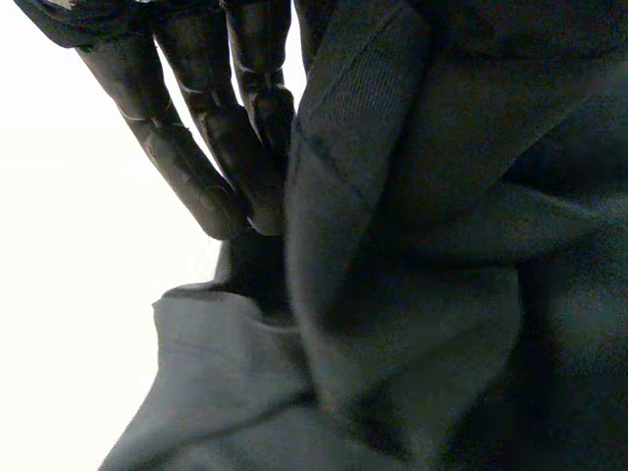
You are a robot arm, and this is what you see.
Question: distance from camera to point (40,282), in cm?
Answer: 50.6 cm

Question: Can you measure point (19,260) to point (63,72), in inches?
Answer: 10.5 in

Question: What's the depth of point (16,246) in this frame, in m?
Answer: 0.489 m

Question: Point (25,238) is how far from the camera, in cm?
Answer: 49.6 cm

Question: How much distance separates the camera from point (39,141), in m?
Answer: 0.512 m

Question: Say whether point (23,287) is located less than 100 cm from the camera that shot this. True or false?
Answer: true

